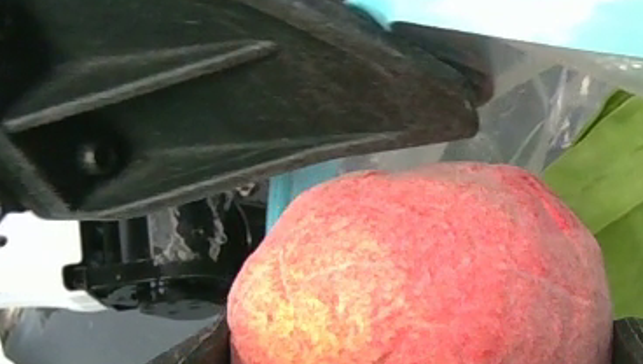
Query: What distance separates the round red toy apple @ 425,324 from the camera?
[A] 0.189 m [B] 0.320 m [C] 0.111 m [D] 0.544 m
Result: C
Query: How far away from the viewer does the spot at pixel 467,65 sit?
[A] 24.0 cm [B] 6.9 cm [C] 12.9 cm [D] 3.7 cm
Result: C
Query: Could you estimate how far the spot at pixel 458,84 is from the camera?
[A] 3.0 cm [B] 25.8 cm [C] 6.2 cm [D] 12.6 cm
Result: D
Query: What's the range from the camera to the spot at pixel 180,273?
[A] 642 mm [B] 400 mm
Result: B
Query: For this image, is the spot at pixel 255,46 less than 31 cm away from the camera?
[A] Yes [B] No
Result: A
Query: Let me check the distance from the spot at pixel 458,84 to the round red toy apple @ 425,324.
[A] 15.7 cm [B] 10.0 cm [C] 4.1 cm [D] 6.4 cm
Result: C
